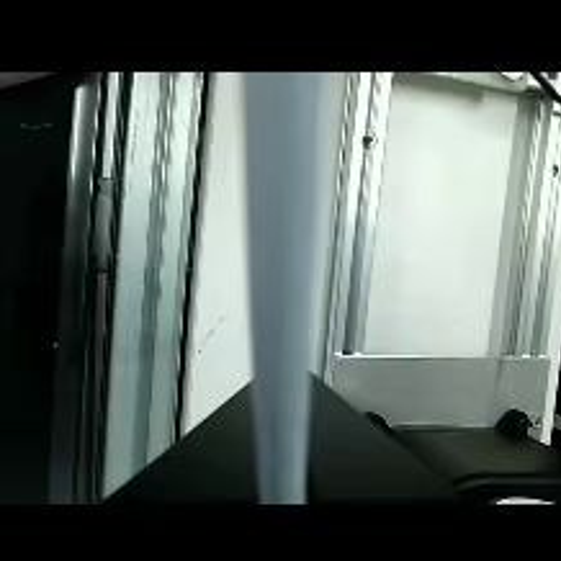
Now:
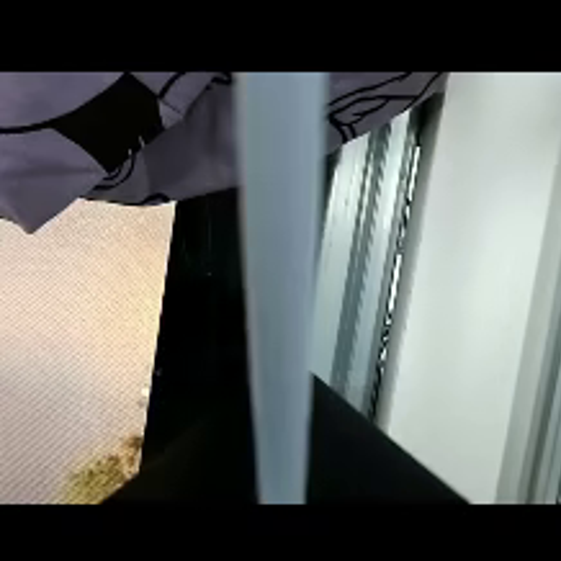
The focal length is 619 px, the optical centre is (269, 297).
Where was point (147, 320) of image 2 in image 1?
out of view
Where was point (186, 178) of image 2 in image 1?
out of view
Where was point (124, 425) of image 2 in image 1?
out of view
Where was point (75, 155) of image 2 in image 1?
out of view
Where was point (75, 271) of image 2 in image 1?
out of view
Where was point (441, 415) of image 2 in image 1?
[246, 280]
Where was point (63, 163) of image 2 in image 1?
out of view
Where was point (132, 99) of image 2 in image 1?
out of view
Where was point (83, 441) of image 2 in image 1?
out of view
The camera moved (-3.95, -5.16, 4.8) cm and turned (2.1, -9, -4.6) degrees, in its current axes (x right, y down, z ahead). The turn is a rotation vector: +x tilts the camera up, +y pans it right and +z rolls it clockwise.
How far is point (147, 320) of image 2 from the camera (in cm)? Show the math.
Match in image 1: out of view, so can't triangulate
Depth ≈ 26.9 cm
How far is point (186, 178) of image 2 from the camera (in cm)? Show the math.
Match in image 1: out of view, so can't triangulate
Depth ≈ 25.0 cm
